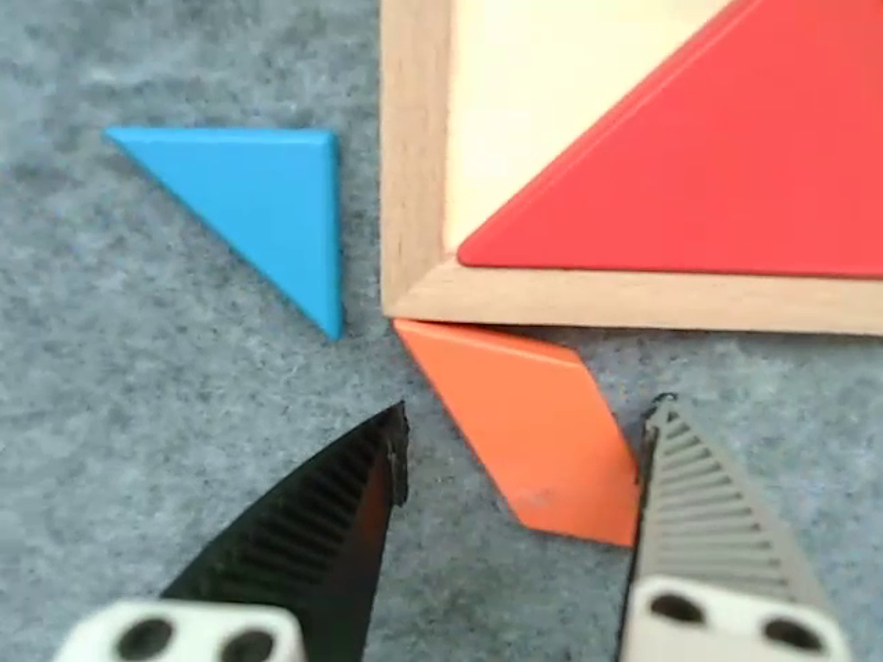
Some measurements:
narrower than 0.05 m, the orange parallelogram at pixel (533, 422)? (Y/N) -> Y.
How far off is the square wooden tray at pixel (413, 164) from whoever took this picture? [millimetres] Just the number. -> 96
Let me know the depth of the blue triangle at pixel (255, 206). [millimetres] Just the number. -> 98
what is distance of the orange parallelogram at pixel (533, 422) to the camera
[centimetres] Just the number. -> 11.3
